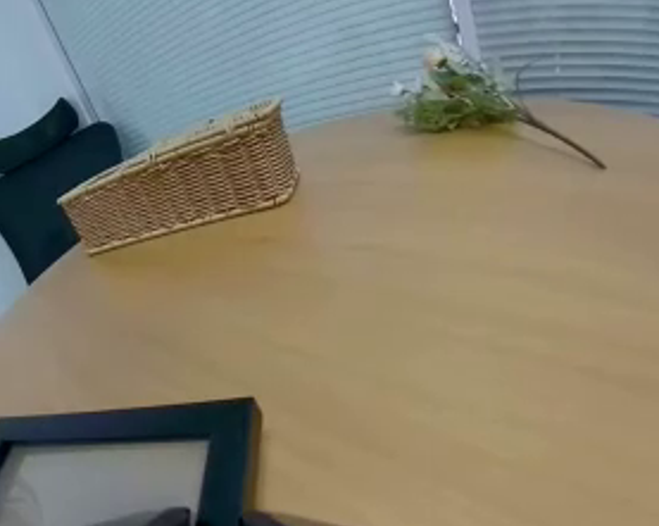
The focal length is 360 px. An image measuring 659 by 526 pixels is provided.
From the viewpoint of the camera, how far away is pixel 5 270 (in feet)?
2.911

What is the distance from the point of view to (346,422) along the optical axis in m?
0.147

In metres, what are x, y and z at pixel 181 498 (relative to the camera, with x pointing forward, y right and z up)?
(0.099, -0.047, -0.080)

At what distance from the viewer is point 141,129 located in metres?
0.991

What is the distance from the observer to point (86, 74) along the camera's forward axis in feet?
3.019

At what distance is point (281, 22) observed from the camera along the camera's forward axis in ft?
2.454

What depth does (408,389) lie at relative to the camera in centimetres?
15.7

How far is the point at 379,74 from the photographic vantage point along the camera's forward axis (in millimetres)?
767

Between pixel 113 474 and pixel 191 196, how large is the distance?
33.3 cm

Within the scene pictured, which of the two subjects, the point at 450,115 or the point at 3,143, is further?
the point at 3,143

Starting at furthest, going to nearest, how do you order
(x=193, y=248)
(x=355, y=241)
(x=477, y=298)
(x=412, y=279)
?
(x=193, y=248), (x=355, y=241), (x=412, y=279), (x=477, y=298)

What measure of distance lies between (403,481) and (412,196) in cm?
26.3

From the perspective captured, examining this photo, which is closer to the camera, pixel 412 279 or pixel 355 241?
pixel 412 279

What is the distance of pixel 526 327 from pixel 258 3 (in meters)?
0.859

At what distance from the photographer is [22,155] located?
0.880 meters

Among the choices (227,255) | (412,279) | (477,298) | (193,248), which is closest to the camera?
(477,298)

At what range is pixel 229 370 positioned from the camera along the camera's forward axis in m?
0.187

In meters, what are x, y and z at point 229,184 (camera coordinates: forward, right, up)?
(0.381, -0.104, 0.087)

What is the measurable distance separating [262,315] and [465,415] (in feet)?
0.438

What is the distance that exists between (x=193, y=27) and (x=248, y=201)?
694 mm

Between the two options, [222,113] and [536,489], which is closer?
[536,489]

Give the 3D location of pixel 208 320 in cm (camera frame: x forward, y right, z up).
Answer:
(23.4, -8.2, -3.8)

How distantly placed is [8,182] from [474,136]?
1.240 meters
